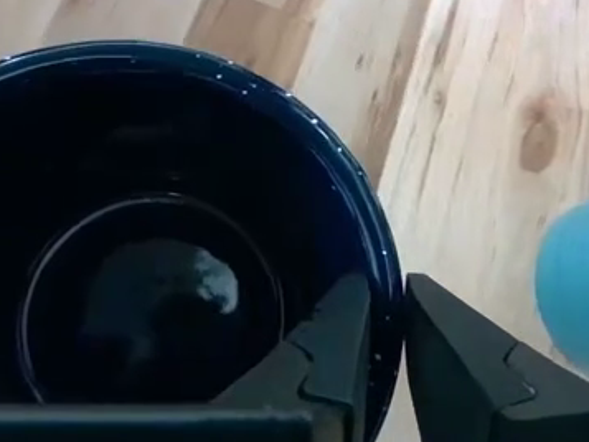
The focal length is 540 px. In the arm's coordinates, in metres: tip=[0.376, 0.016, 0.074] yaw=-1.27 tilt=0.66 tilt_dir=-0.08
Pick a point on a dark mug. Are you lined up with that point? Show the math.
Dark mug: pixel (101, 218)
Spot straight below the gripper: (308, 321)
Gap right in the picture ~ -0.065 m
Gap up in the picture ~ 0.024 m
Picture right, in the arm's axes = (cos(yaw), sin(yaw)) = (cos(-1.27), sin(-1.27)) = (0.296, -0.955)
Picture up, in the arm's axes = (-sin(yaw), cos(yaw)) = (0.955, 0.296)
Move = gap right * picture right + gap up * picture up = -0.065 * (0.296, -0.955) + 0.024 * (0.955, 0.296) = (0.004, 0.069) m
Target = tip + move = (0.376, 0.016) + (0.004, 0.069) = (0.380, 0.085) m
Distance to move = sqrt(0.004**2 + 0.069**2) = 0.069 m
Lined up (within 0.02 m)? 0.069 >= 0.02, so no
